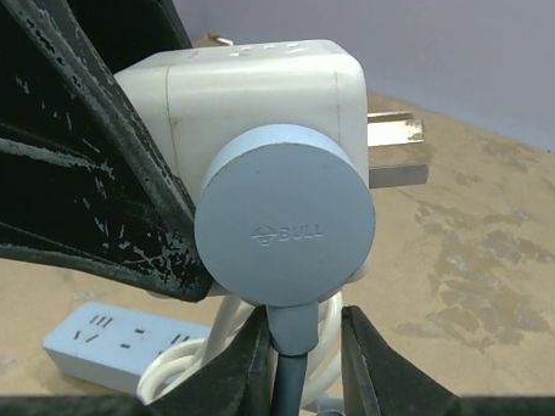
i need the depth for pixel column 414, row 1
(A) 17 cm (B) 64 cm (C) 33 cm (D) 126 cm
(B)
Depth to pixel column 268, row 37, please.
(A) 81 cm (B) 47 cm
(A)
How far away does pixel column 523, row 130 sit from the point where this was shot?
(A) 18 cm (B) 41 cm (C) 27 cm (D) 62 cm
(D)
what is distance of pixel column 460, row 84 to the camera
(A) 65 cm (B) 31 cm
(A)
